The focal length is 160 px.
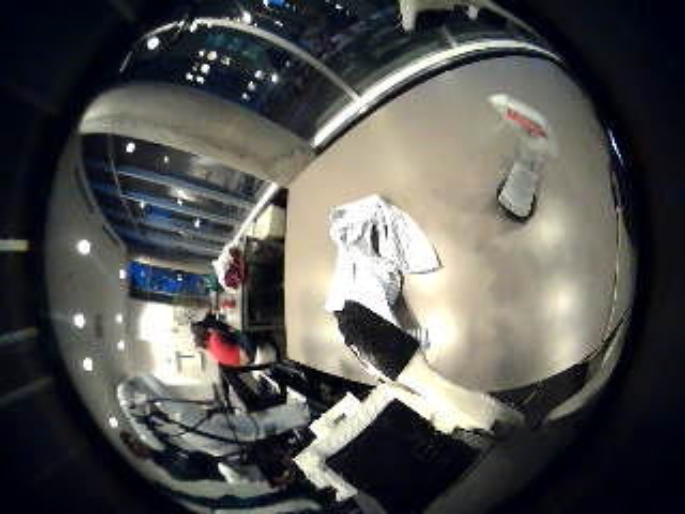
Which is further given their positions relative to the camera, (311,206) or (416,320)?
(311,206)

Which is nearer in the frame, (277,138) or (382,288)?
(382,288)

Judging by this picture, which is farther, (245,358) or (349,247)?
(245,358)

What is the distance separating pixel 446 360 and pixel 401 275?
218 millimetres

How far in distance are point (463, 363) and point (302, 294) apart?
569 mm

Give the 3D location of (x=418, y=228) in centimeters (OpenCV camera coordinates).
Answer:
(18.2, -6.0, 36.0)

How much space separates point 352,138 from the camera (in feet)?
1.990

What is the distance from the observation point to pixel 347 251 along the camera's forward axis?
403 mm

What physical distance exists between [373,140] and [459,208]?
0.413m

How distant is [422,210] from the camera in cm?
36.3

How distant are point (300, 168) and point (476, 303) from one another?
183.0 centimetres

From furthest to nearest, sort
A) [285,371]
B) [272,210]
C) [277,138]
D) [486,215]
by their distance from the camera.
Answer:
[272,210] > [277,138] > [285,371] > [486,215]

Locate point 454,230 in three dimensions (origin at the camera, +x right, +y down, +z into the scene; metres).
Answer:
(0.244, -0.050, 0.303)

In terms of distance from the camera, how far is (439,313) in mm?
294

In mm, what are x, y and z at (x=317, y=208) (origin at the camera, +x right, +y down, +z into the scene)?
(-101, -190, 671)

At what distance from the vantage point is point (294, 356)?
23.59 inches

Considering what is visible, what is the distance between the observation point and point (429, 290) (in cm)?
32.1

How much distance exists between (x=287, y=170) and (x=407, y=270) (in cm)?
167.6

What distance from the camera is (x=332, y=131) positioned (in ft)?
4.943

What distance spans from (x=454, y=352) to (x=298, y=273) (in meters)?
0.609

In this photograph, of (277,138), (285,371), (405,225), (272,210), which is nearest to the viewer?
(405,225)

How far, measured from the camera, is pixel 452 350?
0.254 metres

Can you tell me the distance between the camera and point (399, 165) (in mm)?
430
